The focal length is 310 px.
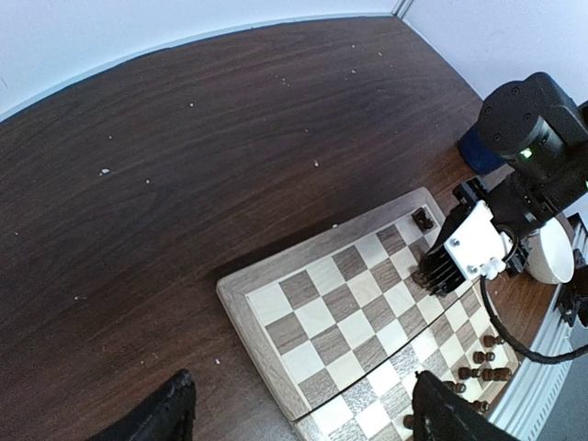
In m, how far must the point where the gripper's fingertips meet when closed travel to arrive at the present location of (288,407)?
0.18

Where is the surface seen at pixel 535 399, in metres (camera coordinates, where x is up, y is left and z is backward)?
(-0.264, -0.364, -0.338)

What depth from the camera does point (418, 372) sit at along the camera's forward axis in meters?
0.28

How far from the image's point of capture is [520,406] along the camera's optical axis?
32.8 cm

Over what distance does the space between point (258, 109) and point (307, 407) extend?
351mm

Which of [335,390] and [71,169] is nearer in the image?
[335,390]

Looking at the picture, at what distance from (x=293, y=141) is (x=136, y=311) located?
10.59 inches

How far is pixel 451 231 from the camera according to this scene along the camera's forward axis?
273 mm

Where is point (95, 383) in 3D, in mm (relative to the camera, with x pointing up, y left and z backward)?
(-142, 191, -217)

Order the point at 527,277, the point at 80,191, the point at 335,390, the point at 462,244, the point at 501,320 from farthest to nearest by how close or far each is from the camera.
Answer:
1. the point at 527,277
2. the point at 501,320
3. the point at 80,191
4. the point at 335,390
5. the point at 462,244

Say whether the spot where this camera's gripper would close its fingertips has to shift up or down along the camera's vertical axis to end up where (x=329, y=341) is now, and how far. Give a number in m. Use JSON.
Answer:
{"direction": "down", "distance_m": 0.050}

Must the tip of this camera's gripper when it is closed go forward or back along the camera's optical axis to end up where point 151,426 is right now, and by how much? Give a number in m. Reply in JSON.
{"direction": "back", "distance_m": 0.032}

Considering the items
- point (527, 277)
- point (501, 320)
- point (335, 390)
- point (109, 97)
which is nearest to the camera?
point (335, 390)

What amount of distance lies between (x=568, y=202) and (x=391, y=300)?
19.8cm

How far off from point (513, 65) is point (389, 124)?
0.43m

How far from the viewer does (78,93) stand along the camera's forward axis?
31.9cm

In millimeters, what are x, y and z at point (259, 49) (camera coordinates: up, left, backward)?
(291, 68, -437)

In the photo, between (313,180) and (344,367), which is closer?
(344,367)

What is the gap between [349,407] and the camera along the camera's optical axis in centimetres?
25.3

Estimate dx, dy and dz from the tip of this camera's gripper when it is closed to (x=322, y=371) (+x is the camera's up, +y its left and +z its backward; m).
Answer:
(-0.075, -0.017, -0.167)

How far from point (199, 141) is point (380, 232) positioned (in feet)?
0.77

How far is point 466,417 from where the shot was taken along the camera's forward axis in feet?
0.20

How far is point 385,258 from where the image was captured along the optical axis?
32.4cm

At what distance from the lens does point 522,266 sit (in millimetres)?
237

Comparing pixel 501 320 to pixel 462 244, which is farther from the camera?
pixel 501 320

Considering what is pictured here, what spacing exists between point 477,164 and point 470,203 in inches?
10.44

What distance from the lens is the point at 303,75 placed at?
437 mm
